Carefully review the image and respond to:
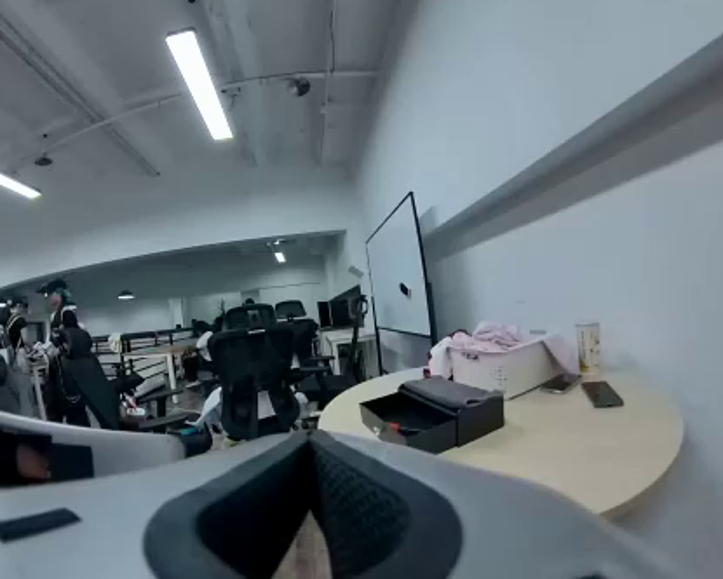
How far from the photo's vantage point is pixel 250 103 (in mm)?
2208

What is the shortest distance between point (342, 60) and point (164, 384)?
195.00 inches

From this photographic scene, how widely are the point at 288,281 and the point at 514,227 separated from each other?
397.5cm

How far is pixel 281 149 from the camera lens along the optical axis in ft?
10.597

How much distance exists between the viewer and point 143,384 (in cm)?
309.2

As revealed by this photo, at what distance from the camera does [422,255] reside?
1.574 m

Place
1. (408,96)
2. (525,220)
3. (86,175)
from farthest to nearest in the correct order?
(86,175) → (408,96) → (525,220)

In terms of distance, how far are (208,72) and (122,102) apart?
1.247 metres

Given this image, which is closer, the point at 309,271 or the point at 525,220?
the point at 525,220

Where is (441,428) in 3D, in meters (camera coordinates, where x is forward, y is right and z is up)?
(0.484, 0.167, -0.270)

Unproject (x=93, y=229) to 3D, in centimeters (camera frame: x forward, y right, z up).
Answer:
(263.9, -394.6, 99.3)

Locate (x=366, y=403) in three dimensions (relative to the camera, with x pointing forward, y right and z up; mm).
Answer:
(671, 21, -305)

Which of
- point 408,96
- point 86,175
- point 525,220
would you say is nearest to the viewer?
point 525,220

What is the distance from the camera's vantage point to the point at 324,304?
467.3 centimetres

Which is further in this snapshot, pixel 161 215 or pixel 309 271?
pixel 309 271

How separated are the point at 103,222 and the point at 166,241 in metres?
1.217

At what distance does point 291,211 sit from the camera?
3.362 m

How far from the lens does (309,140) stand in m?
3.146

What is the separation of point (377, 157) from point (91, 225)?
4.185m

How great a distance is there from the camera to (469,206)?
1.295 m

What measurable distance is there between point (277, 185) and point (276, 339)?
8.785 feet

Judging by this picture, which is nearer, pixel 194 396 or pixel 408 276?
pixel 408 276

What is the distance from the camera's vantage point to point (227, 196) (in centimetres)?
317.9
